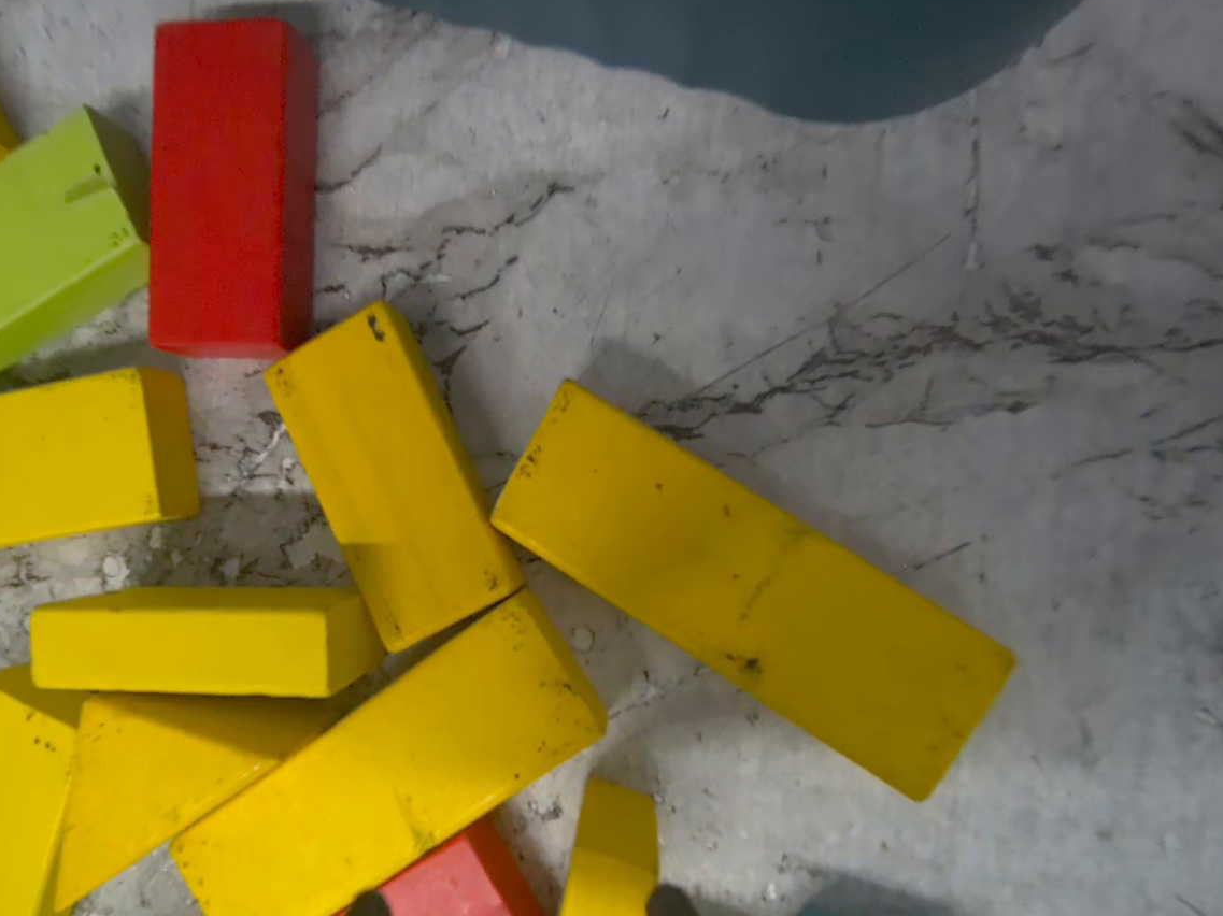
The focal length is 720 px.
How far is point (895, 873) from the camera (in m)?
0.143
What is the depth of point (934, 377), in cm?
13.9
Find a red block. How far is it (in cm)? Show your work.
Position in the image: (235, 73)
Edge pixels: (152, 185), (313, 189)
Span in the image = sqrt((313 - 152)^2 + (189 - 185)^2) = 161 px
Physical span: about 3.2 cm
Depth = focal length * physical span / span in the image = 720 * 3.2 / 161 = 14.3 cm
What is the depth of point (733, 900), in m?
0.149
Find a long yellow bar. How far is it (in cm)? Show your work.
Position in the image: (493, 710)
Edge pixels: (202, 903), (573, 656)
Span in the image = sqrt((573 - 202)^2 + (903 - 656)^2) = 446 px
Physical span: about 9.1 cm
Depth = focal length * physical span / span in the image = 720 * 9.1 / 446 = 14.7 cm
